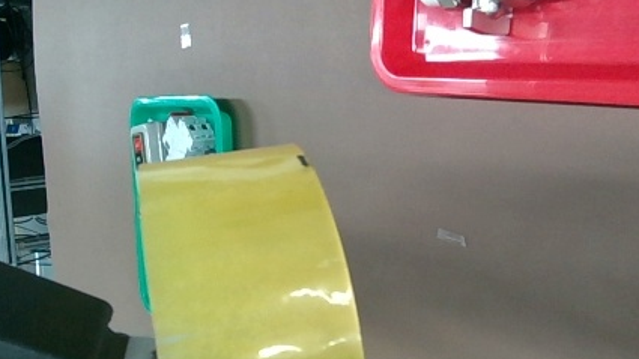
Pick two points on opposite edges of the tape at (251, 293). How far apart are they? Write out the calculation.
True size ≈ 4.9 cm
Edges: (156, 345), (355, 314)
Apparent size = sqrt((355 - 156)^2 + (345 - 314)^2) = 201 px
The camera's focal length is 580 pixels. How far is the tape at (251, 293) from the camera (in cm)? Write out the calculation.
Depth = focal length * true size / apparent size = 580 * 4.9 / 201 = 14.1 cm
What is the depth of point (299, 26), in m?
0.598
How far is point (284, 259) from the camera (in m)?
0.150
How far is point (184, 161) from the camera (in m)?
0.174
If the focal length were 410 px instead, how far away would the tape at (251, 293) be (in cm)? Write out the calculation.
Depth = focal length * true size / apparent size = 410 * 4.9 / 201 = 10.0 cm
